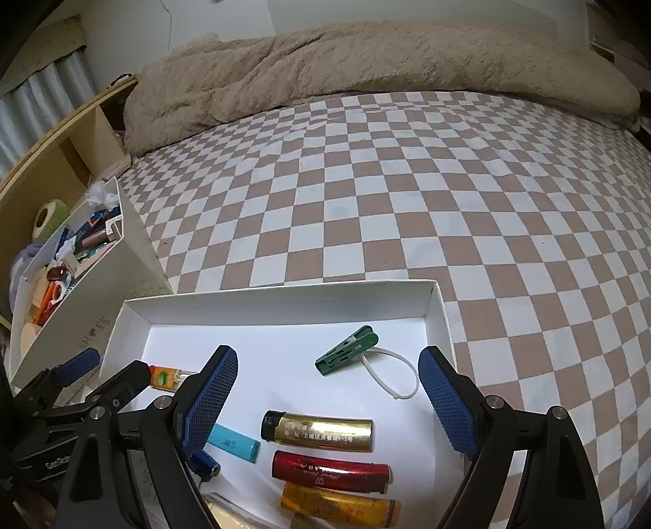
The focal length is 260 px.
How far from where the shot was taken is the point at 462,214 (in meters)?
0.26

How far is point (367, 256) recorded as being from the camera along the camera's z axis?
0.813ft

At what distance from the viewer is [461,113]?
42.0 cm

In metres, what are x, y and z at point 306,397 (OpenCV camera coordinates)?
(-0.014, 0.101, 0.177)

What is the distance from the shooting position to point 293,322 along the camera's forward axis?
215 mm

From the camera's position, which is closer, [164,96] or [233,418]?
[233,418]

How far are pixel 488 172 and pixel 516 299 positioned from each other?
20.3cm

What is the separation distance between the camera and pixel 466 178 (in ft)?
0.96

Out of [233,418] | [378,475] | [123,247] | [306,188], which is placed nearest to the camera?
[378,475]

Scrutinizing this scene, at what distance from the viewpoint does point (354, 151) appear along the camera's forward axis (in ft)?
1.22

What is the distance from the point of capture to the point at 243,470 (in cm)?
14.3

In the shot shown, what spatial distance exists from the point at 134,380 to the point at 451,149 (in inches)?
18.08

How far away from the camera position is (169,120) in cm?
57.7

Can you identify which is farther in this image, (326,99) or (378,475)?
(326,99)

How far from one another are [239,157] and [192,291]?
29.1 centimetres

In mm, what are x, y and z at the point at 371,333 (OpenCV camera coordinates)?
(31, 47, 171)

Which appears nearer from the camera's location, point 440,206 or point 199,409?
point 199,409

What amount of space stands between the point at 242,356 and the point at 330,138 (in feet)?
1.24

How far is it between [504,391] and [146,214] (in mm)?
601

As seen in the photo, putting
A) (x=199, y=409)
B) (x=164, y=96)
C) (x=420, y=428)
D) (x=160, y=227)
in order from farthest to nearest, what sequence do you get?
1. (x=164, y=96)
2. (x=160, y=227)
3. (x=420, y=428)
4. (x=199, y=409)

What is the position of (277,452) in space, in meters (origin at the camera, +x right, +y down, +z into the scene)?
(-0.035, 0.131, 0.143)

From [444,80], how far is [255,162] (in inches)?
20.39

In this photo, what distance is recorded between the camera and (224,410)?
0.588 ft
